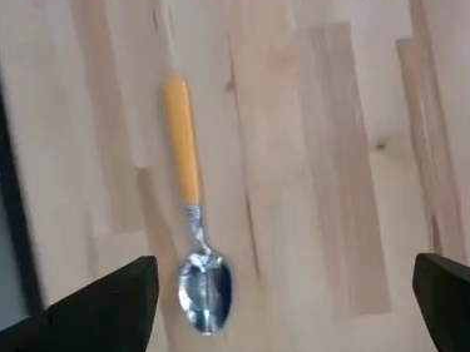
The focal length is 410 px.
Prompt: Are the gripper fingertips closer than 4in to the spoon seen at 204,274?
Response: no

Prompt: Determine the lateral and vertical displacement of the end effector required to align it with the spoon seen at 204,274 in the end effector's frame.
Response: 2.0in left / 3.9in down

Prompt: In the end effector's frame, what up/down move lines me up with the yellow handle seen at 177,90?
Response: 1.2in up

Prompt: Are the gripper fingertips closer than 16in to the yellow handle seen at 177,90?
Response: yes

